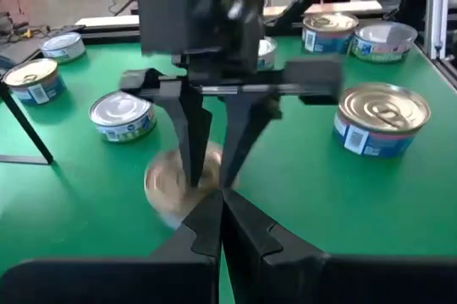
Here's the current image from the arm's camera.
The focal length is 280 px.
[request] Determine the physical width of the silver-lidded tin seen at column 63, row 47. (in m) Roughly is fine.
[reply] 0.08 m
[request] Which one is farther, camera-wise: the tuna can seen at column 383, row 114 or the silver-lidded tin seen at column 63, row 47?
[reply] the silver-lidded tin
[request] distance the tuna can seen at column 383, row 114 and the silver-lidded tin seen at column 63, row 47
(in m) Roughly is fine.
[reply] 0.57 m
